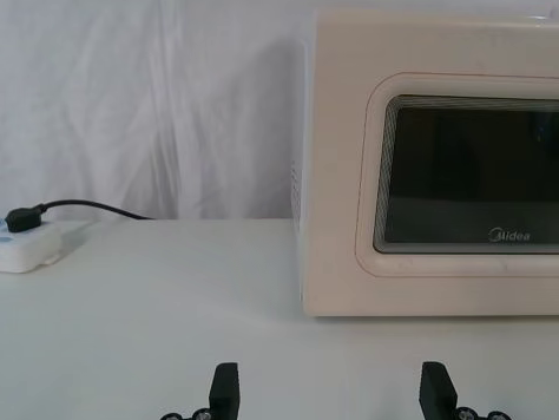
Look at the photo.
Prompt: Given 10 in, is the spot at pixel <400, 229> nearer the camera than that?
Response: no

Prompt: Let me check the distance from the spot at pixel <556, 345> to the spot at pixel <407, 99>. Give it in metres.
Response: 0.240 m

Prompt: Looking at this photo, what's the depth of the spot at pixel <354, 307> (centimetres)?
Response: 39.7 cm

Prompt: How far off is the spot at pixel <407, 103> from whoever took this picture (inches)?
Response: 13.1 in

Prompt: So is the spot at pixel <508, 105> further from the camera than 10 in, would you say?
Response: yes

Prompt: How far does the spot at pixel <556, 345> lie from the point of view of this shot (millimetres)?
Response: 373 mm

